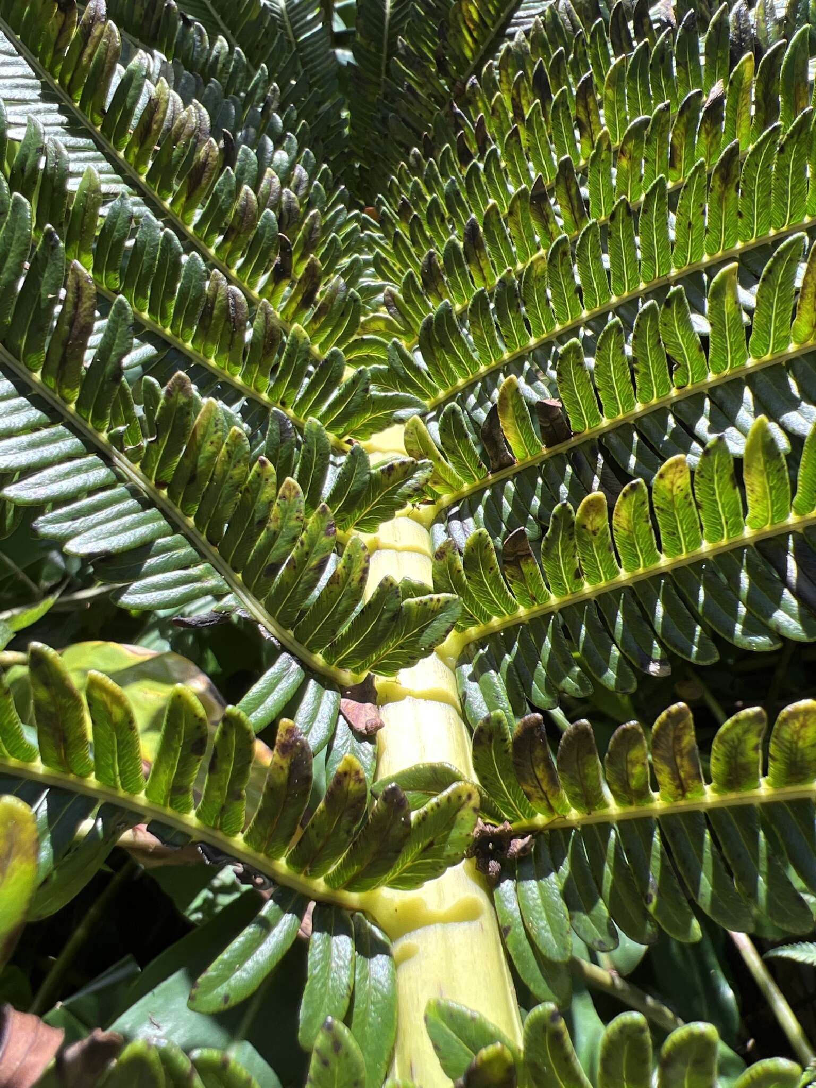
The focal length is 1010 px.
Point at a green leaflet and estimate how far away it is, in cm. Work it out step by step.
Pixel: (282, 793)
Edges: (266, 855), (296, 727)
Span in the image = √((296 − 266)² + (855 − 727)²) = 131 px
Physical span ≈ 2.2 cm
Depth = focal length × physical span / span in the image = 1010 × 2.2 / 131 = 17.0 cm
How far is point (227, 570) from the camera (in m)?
0.208
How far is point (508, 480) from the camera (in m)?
0.243
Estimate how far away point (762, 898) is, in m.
0.168
